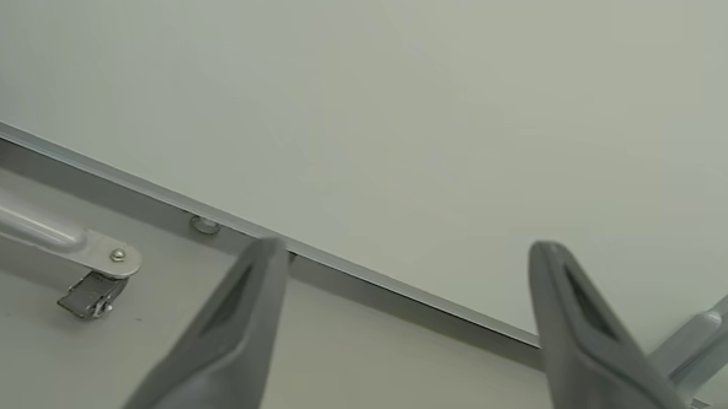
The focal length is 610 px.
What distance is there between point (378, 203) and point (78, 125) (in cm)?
35.0

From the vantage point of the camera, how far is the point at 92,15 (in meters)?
0.601

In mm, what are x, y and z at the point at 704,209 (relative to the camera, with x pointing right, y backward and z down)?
(424, -719, 5)

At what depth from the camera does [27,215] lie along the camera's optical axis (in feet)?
1.941

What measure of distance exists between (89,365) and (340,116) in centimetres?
36.7

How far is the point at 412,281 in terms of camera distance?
0.803m

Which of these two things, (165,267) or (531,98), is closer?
(531,98)

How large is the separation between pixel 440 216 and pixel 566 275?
0.644m

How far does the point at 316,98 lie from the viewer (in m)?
0.647

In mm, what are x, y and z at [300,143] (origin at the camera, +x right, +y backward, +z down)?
(-69, -680, -70)

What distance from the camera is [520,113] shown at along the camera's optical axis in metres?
0.649

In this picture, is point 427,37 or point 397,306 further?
point 397,306

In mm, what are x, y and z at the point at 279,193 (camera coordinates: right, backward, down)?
(-98, -723, -14)

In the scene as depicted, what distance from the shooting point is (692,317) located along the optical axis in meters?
0.826

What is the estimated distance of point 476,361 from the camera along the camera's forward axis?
2.890 ft

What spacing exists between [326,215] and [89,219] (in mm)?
293

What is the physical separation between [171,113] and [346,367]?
374 mm

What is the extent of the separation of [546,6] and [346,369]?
0.485 metres

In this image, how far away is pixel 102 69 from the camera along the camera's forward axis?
2.085ft

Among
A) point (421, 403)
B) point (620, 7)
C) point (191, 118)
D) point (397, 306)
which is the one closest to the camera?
point (620, 7)

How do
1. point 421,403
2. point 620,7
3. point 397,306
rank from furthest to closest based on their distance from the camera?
1. point 397,306
2. point 421,403
3. point 620,7

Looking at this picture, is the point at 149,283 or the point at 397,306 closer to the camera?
the point at 149,283

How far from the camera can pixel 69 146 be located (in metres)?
0.696
